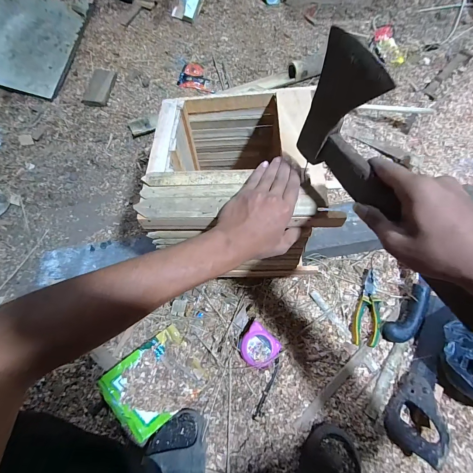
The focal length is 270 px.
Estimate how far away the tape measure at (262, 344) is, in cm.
57.4
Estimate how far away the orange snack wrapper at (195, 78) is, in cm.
96.0
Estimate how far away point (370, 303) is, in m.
0.597
